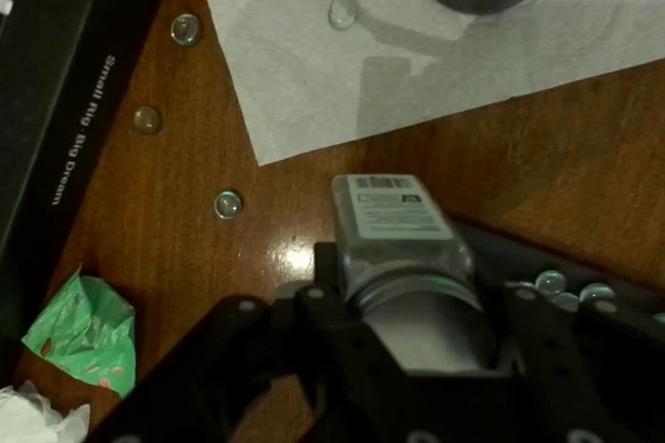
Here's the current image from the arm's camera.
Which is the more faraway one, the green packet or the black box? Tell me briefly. The farther one is the green packet.
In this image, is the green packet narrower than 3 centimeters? No
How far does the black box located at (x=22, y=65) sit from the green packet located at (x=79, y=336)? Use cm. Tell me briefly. Estimated: 17.5 centimeters.
